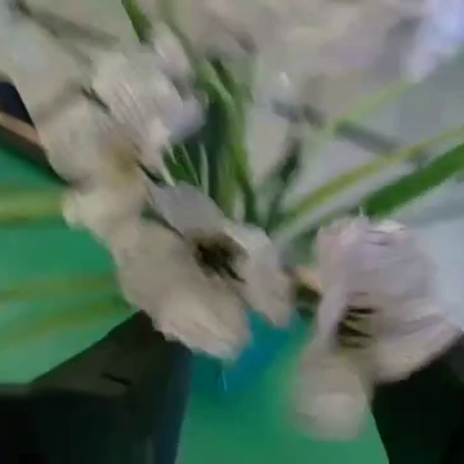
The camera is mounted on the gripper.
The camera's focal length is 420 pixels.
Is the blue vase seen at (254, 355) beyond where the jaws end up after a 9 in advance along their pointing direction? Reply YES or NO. NO
